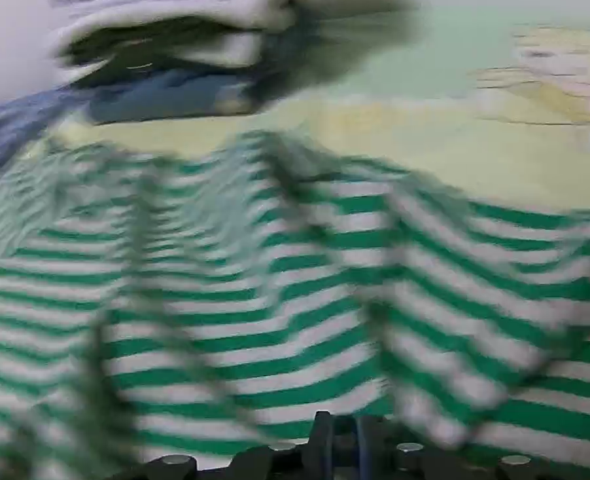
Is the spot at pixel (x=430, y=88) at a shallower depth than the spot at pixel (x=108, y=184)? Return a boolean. False
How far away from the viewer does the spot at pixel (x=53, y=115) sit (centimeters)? Around 63.5 cm.
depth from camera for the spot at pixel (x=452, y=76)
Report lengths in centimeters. The depth is 37.3 cm.
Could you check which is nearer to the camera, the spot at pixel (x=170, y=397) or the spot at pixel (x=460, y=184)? That's the spot at pixel (x=170, y=397).
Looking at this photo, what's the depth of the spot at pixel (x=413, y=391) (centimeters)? I'd estimate 15.4 cm.
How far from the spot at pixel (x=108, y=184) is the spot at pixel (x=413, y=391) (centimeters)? Roughly 23.6 cm in a straight line.
